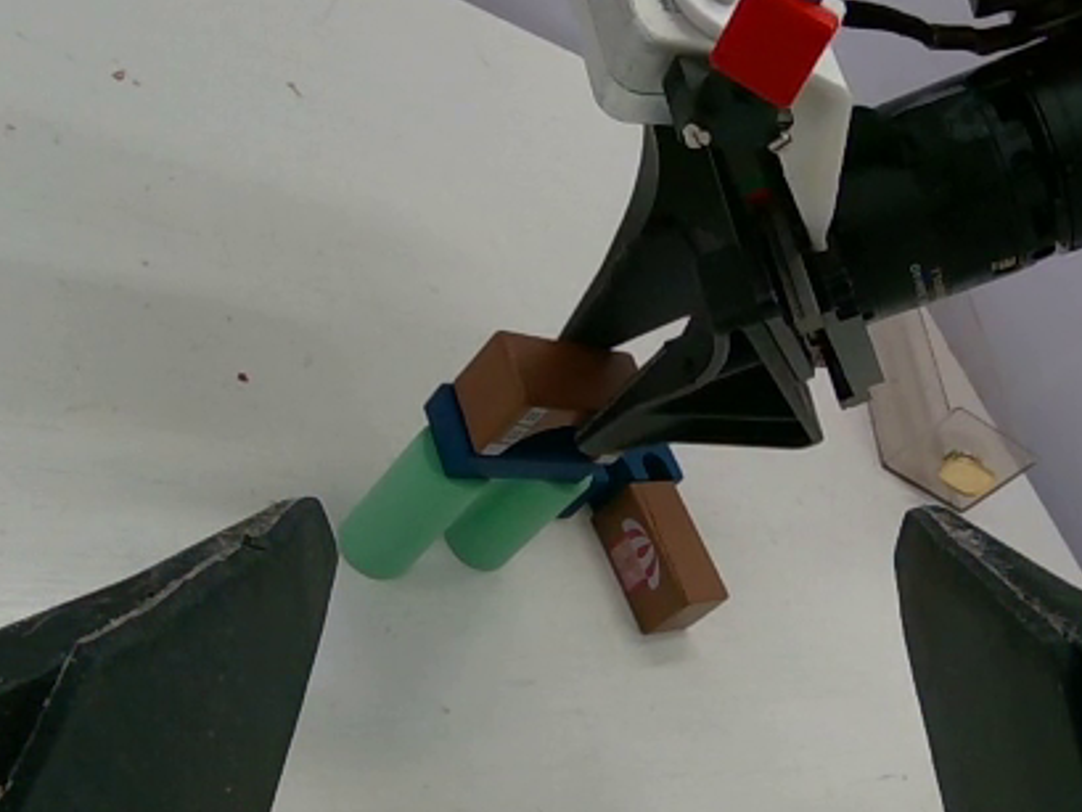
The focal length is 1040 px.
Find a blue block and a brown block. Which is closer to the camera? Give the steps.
Blue block: pixel (546, 458), depth ≈ 35.5 cm
Brown block: pixel (646, 530), depth ≈ 44.4 cm
Comparison: 35.5 < 44.4
Closer to the camera: blue block
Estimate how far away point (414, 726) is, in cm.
34.9
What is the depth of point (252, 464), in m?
0.37
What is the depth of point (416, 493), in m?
0.35
